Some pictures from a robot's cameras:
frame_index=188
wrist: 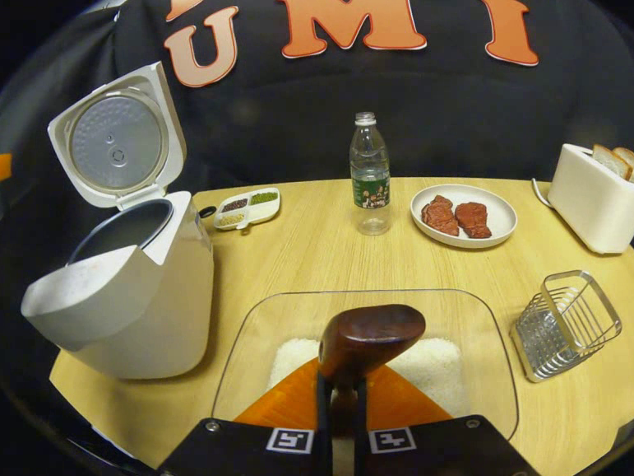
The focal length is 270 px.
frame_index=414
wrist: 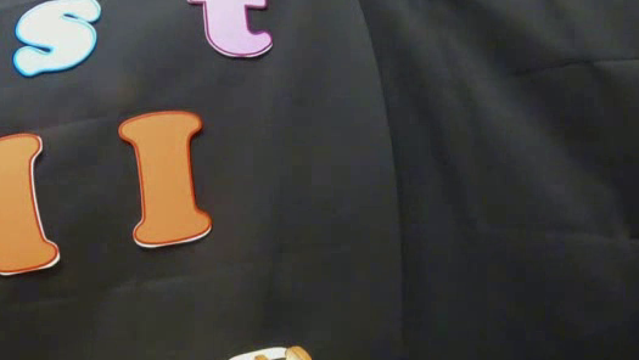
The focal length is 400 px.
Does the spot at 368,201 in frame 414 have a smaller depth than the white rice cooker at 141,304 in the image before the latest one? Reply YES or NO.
NO

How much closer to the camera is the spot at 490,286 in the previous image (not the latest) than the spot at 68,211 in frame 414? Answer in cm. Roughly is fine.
33

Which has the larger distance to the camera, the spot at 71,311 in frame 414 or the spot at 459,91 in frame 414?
spot at 459,91 in frame 414

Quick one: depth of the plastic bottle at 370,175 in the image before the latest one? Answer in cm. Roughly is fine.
38

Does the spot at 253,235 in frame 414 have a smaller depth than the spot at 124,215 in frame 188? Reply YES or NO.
NO

